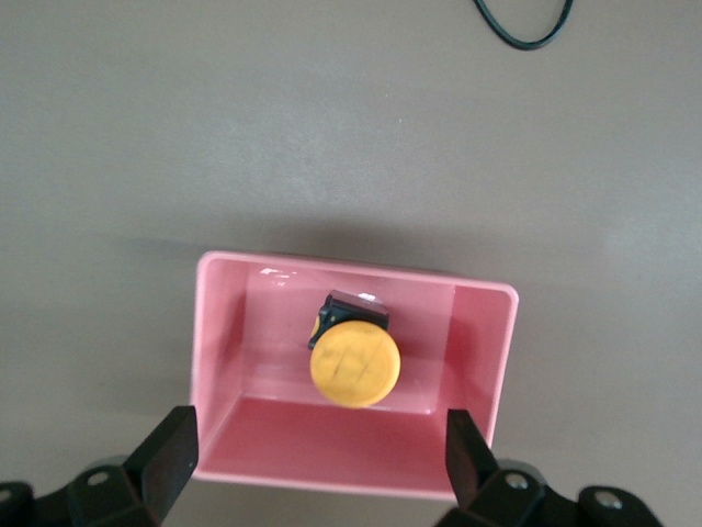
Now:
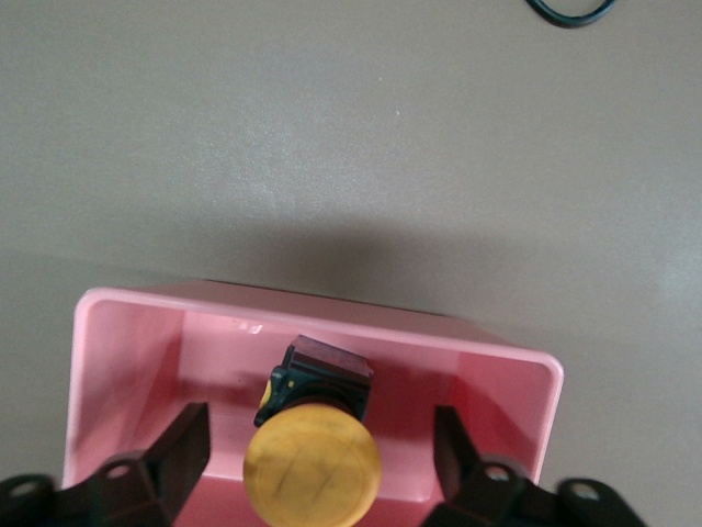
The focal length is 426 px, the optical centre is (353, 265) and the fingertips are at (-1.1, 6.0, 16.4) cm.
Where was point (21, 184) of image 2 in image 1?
[123, 185]
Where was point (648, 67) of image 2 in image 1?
[589, 77]
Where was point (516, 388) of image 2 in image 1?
[487, 312]
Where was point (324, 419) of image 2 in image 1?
[362, 328]
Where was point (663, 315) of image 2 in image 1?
[608, 265]
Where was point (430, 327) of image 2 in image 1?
[427, 273]
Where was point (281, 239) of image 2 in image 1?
[316, 219]
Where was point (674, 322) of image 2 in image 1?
[616, 270]
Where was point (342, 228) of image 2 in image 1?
[362, 209]
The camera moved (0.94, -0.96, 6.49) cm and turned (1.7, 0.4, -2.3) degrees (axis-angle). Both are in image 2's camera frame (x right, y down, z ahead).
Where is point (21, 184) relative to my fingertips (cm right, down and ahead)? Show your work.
In image 1: (123, 185)
Lens distortion: small
With the camera's turn undone = (123, 185) rotated by (-1.7, -0.4, 2.3) degrees = (124, 189)
Shift in x = 124 - 21 = 103 px
Pixels from centre = 124 - 353 = -229 px
Depth = (focal length * move right - pixels from centre * move ahead) / shift = (426 * 0.94 - (-229) * 6.49) / 103 = (400.44 - (-1486.21)) / 103 = 1886.65 / 103 = 18.3 cm
Right of the camera ≈ -14.5 cm
Down from the camera ≈ -3.5 cm
From the fingertips = (right, down, depth) - fingertips = (-14.5, -3.5, 18.3) - (-1.1, 6.0, 16.4) = (-13.4, -9.5, 1.9) cm
Is that point where the fingertips would close? no
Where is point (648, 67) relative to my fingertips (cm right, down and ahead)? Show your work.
In image 1: (589, 77)
Lens distortion: small
With the camera's turn undone = (589, 77) rotated by (-1.7, -0.4, 2.3) degrees = (589, 102)
Shift in x = 589 - 648 = -59 px
Pixels from centre = 589 - 353 = 236 px
Depth = (focal length * move right - pixels from centre * move ahead) / shift = (426 * 0.94 - 236 * 6.49) / (-59) = (400.44 - 1531.64) / (-59) = -1131.2 / (-59) = 19.2 cm
Right of the camera ≈ 13.5 cm
Down from the camera ≈ -9.0 cm
From the fingertips = (right, down, depth) - fingertips = (13.5, -9.0, 19.2) - (-1.1, 6.0, 16.4) = (14.6, -15.0, 2.8) cm
Is that point where the fingertips would close? no
